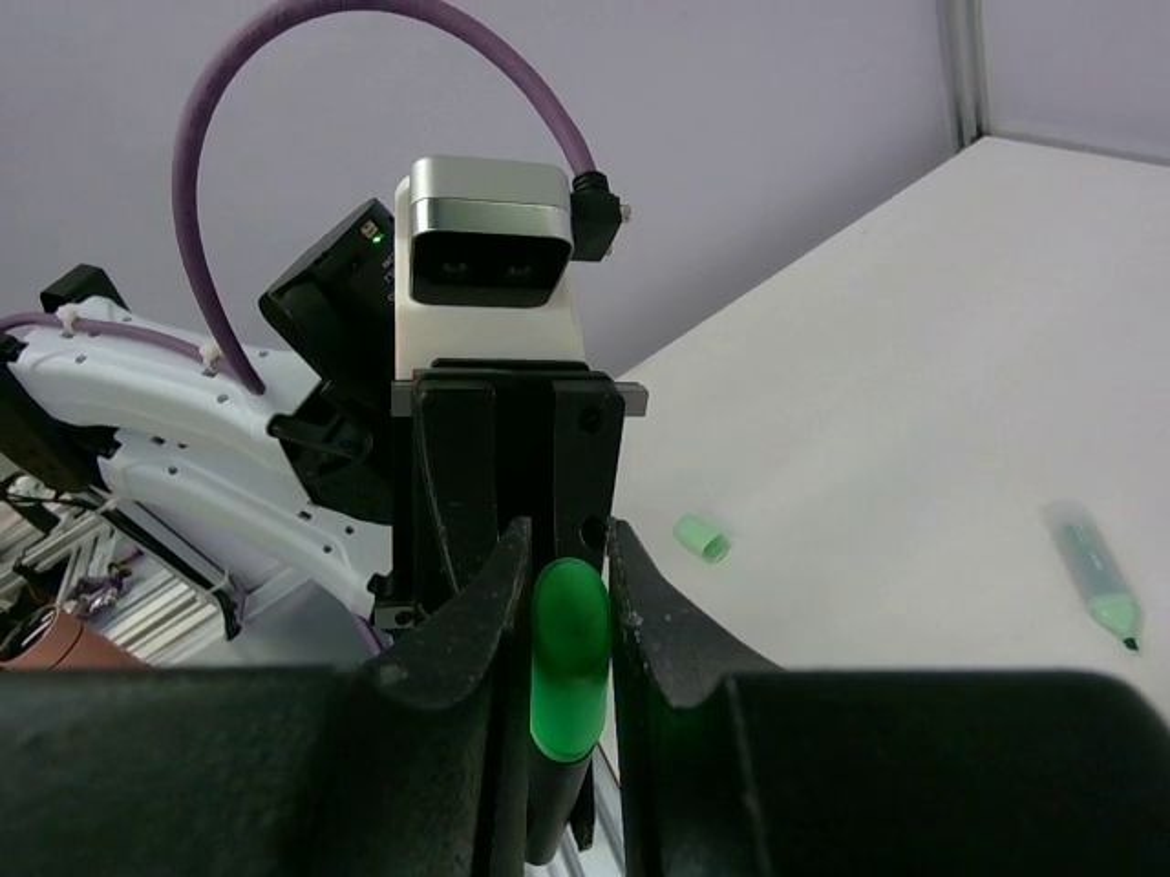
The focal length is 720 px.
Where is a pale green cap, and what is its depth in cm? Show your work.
Position in the image: (701, 538)
Opposite edges: (676, 521), (727, 553)
Apparent span = sqrt((727 - 676)**2 + (553 - 521)**2) = 60 px
Actual span ~ 4.7 cm
Depth = focal length * actual span / apparent span = 720 * 4.7 / 60 = 56.4 cm
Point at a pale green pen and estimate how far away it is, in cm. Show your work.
Position in the image: (1094, 572)
Opposite edges: (1076, 587), (1116, 565)
Apparent span = sqrt((1116 - 1076)**2 + (587 - 565)**2) = 46 px
Actual span ~ 2.6 cm
Depth = focal length * actual span / apparent span = 720 * 2.6 / 46 = 40.7 cm
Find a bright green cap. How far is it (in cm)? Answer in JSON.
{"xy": [569, 658], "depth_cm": 12.0}
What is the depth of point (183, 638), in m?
0.77
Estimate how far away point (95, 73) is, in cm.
54.1
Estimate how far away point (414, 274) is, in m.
0.19
